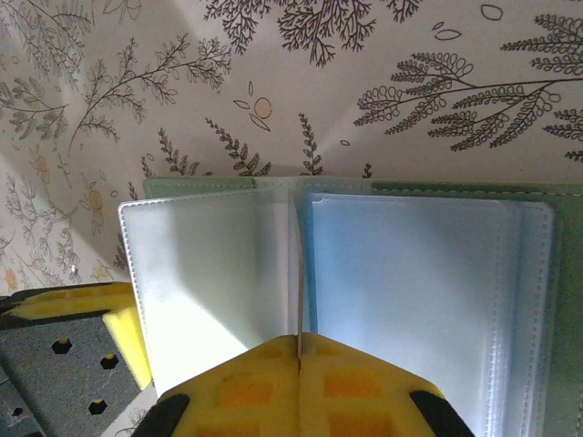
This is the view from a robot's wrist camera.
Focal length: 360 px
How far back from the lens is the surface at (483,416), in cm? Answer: 10.2 cm
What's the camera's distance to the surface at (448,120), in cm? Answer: 9.5 cm
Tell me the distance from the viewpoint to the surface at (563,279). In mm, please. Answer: 87 mm
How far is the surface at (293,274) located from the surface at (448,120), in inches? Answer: 2.8 in
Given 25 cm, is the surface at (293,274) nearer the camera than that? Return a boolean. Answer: True
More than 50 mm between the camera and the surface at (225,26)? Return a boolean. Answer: True
